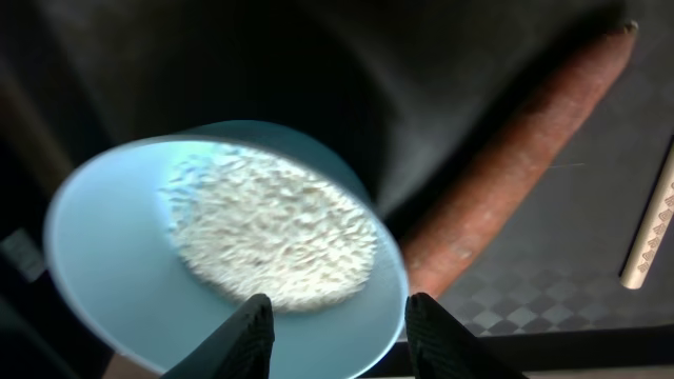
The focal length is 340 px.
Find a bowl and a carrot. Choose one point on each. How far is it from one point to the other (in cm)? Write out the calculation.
Bowl: at (139, 299), depth ≈ 14.3 cm
Carrot: at (464, 221), depth ≈ 12.4 cm
Offset across the image ≈ 13.4 cm
Depth offset = 14.3 - 12.4 = 1.9 cm
Distance = √(offset across the image² + depth offset²) = √(13.4² + 1.9²) = 13.5 cm
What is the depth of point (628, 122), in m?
0.125
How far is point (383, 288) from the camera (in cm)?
13.4
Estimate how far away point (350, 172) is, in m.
0.134
